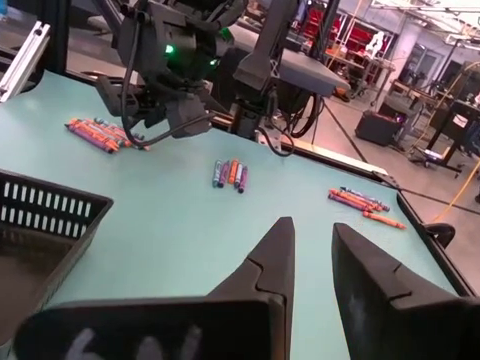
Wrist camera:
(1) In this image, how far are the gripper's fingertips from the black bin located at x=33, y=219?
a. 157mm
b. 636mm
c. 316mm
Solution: c
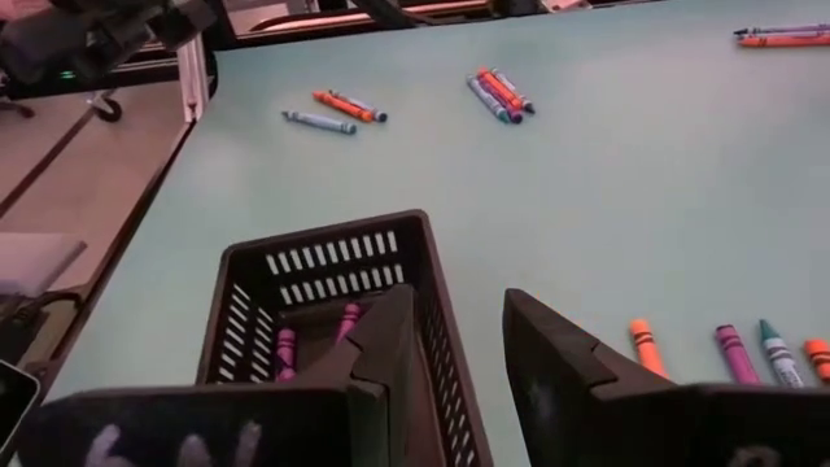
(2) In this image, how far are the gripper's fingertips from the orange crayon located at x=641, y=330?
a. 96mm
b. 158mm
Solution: b
